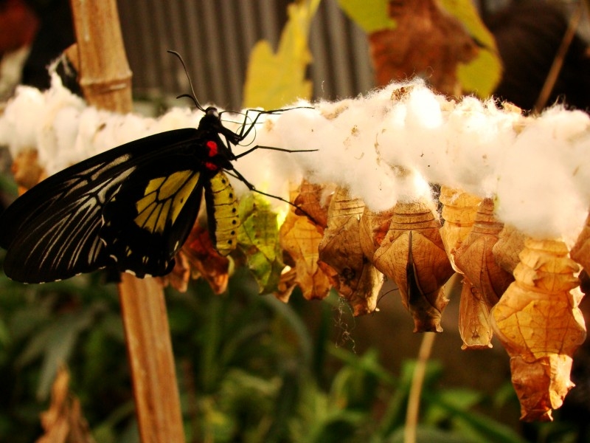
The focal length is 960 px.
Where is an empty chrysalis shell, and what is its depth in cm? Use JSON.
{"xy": [540, 325], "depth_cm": 24.1}
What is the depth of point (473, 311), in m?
0.270
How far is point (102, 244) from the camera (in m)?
0.341
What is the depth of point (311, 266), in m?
0.306
